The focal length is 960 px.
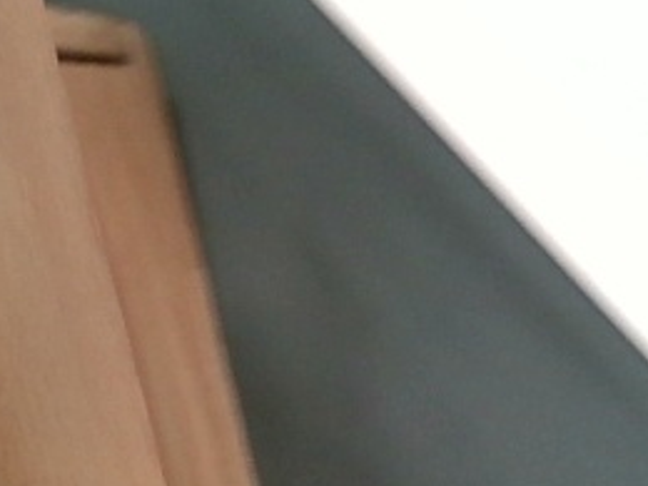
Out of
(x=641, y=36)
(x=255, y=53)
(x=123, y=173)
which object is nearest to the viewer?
(x=641, y=36)

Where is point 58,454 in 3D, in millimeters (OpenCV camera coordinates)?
(-58, 46, 205)

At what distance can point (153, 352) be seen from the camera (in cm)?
36.2

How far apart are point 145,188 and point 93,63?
0.05 metres

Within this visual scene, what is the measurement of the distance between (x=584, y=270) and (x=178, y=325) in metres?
0.16

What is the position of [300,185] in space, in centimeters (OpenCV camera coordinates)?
(-1.0, -2.3, 39.4)

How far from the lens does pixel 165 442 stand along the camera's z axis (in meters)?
0.36

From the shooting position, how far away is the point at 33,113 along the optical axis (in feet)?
0.73

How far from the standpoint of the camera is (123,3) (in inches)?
16.20

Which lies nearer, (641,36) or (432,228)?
(641,36)

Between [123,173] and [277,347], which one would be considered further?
[277,347]

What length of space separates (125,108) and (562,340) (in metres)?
0.19

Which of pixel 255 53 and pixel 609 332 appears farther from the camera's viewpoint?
pixel 255 53

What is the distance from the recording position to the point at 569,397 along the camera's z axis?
0.36m

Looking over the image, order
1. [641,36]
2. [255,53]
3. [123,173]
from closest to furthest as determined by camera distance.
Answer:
[641,36], [123,173], [255,53]

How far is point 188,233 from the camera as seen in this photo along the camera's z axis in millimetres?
409

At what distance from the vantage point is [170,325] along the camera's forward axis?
379mm

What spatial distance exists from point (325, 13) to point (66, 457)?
0.23 m

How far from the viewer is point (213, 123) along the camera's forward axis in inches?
15.91

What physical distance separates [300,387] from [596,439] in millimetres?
122

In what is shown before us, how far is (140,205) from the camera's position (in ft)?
1.24

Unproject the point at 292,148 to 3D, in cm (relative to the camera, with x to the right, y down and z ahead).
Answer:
(-1.3, -3.8, 39.3)

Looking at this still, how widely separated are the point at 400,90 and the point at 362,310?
8.8 centimetres
